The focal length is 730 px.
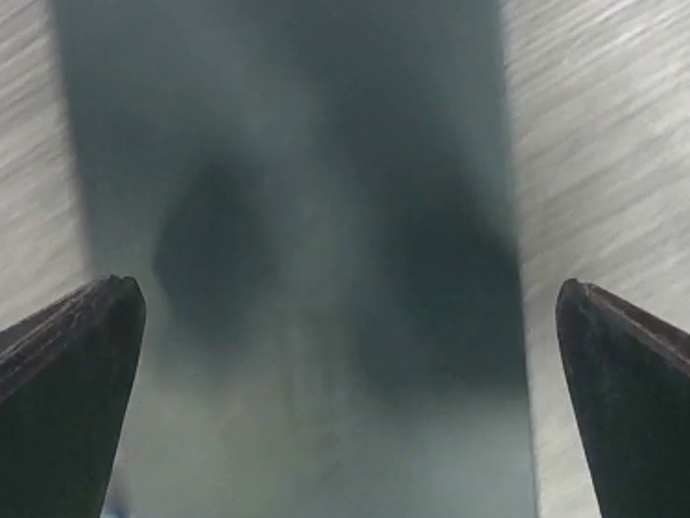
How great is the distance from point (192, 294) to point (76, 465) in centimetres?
5.6

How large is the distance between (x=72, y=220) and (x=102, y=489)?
3.33 inches

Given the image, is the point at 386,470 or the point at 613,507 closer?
the point at 613,507

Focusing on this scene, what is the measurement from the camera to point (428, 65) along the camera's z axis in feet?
0.505

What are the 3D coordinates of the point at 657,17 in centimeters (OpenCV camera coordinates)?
(7.6, -5.9, 17.0)

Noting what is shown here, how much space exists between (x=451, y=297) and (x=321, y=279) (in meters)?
0.030

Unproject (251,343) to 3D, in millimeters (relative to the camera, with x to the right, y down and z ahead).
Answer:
(-22, 19, 171)

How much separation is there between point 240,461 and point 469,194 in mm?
84

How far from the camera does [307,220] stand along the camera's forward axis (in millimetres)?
163

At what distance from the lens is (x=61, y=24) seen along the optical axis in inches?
6.16

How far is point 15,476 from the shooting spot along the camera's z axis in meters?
0.098

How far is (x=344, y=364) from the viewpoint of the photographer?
0.562 feet

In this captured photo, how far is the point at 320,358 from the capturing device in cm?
17.1

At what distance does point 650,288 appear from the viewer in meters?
0.184

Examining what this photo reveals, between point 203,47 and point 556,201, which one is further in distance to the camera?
point 556,201

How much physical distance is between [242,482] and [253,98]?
92 mm

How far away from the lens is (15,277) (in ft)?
0.645

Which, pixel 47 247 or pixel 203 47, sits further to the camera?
pixel 47 247

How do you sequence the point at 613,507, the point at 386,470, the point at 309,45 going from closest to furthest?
the point at 613,507 < the point at 309,45 < the point at 386,470

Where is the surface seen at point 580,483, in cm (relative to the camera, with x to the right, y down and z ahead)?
(6.3, 6.0, 19.7)

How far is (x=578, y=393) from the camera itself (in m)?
0.138

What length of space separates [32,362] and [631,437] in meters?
0.088

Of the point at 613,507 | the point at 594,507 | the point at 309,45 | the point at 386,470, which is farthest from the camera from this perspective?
the point at 594,507
